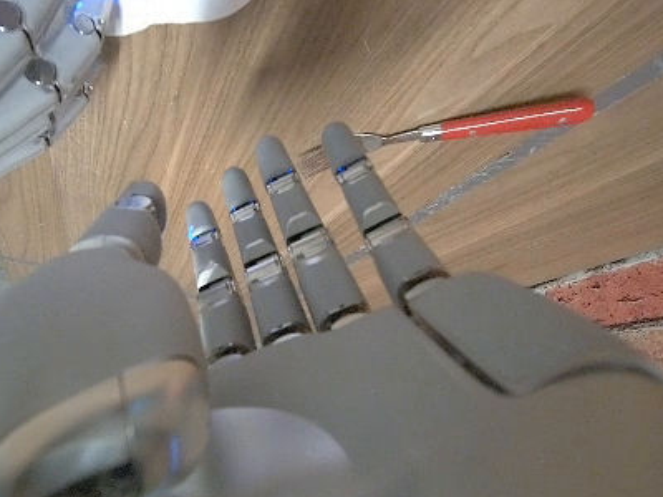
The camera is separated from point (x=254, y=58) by 9.3 in.
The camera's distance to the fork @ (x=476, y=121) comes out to 11.5 in.
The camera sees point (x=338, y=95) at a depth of 10.6 in.
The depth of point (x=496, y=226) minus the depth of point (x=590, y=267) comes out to -3.8 in.
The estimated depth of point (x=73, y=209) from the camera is 14.7 in.
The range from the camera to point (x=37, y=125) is 5.3 in.
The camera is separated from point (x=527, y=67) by 10.5 in.
